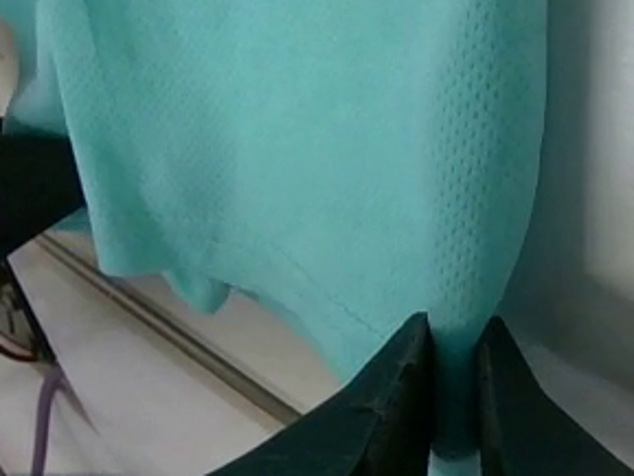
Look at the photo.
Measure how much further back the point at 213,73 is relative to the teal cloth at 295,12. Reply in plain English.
1.0 inches, approximately.
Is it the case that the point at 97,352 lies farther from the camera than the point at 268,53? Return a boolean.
true
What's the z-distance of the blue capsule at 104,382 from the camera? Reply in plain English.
The camera can't see the blue capsule from here.
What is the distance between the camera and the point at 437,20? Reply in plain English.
Maybe 4.4 inches.
